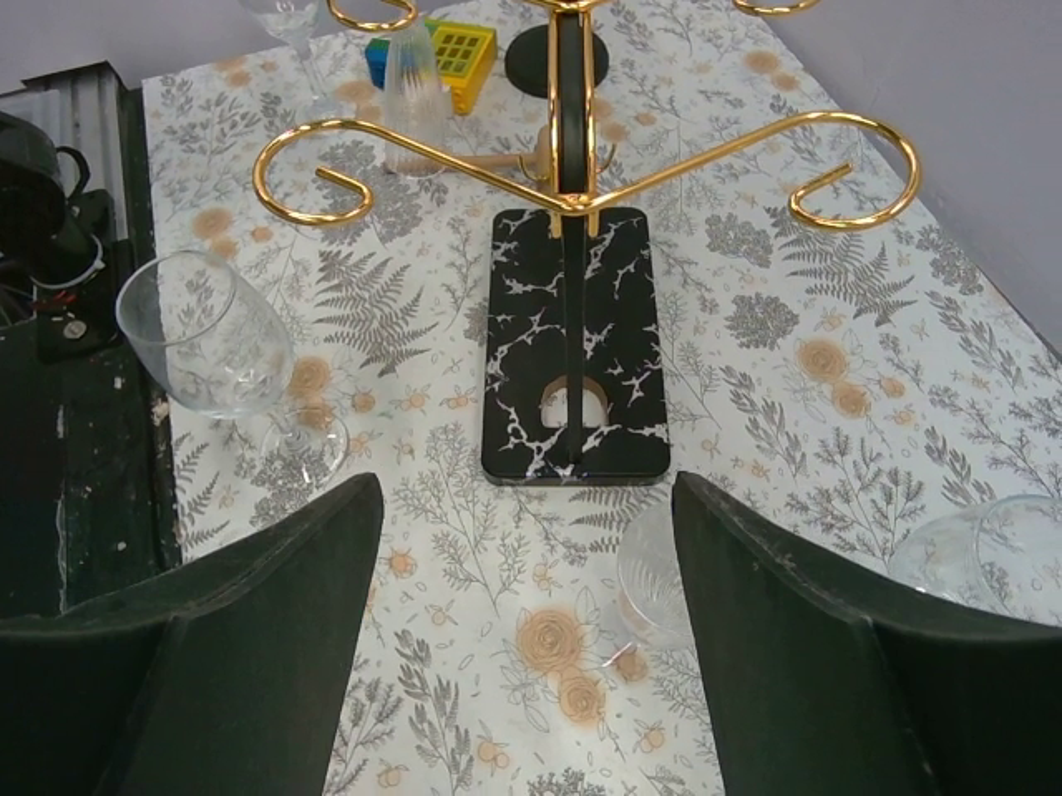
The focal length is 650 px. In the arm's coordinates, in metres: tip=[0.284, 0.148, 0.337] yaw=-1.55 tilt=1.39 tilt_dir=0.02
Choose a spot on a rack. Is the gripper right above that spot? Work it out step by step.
Rack: pixel (594, 456)
Where the gripper would land: (538, 677)
Error right in the image ~ 0.042 m
Error up in the image ~ 0.149 m
Image right, in the arm's axes = (cos(yaw), sin(yaw)) = (cos(-1.55), sin(-1.55)) = (0.021, -1.000)
Image up, in the arm's axes = (-sin(yaw), cos(yaw)) = (1.000, 0.021)
Move = error right * image right + error up * image up = 0.042 * (0.021, -1.000) + 0.149 * (1.000, 0.021) = (0.150, -0.039) m
New position = tip + move = (0.284, 0.148) + (0.150, -0.039) = (0.434, 0.109) m
Length of the move = sqrt(0.150**2 + (-0.039)**2) = 0.155 m
Lined up (within 0.02 m)? 0.155 >= 0.02, so no
